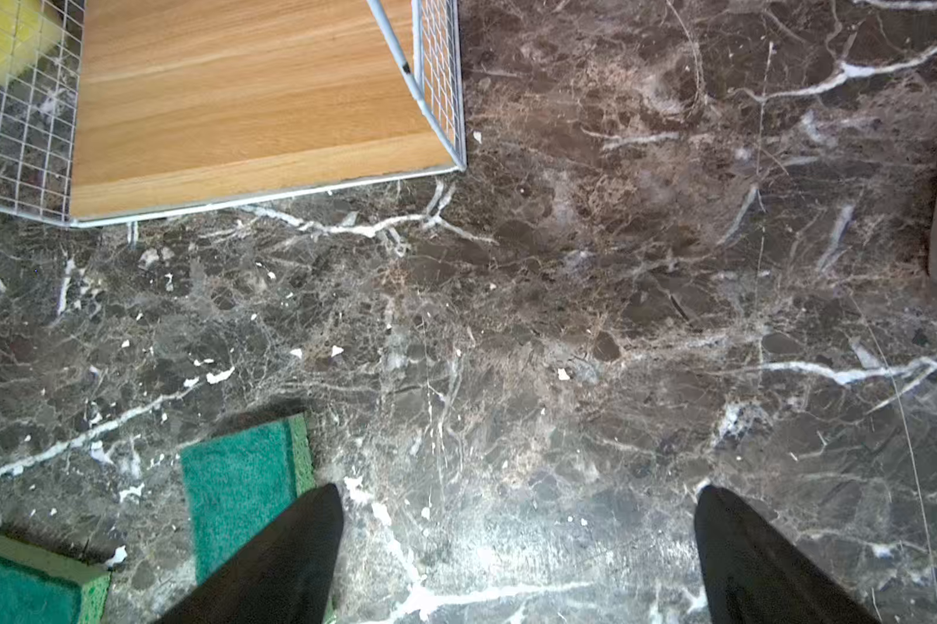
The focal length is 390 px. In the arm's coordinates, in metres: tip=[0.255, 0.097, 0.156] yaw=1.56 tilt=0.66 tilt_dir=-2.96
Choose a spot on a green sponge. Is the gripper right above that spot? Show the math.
Green sponge: pixel (248, 471)
Where the gripper would land: (551, 419)
Offset right in the image ≈ -0.183 m
Offset up in the image ≈ -0.031 m
Image right, in the arm's axes = (cos(yaw), sin(yaw)) = (cos(1.56), sin(1.56)) = (0.011, 1.000)
Image up, in the arm's axes = (-sin(yaw), cos(yaw)) = (-1.000, 0.011)
Move = offset right * image right + offset up * image up = -0.183 * (0.011, 1.000) + (-0.031) * (-1.000, 0.011) = (0.029, -0.183) m
Target = tip + move = (0.255, 0.097) + (0.029, -0.183) = (0.284, -0.086) m
Distance to move = sqrt(0.029^2 + (-0.183)^2) = 0.185 m
Lined up (within 0.02 m)? 0.185 >= 0.02, so no
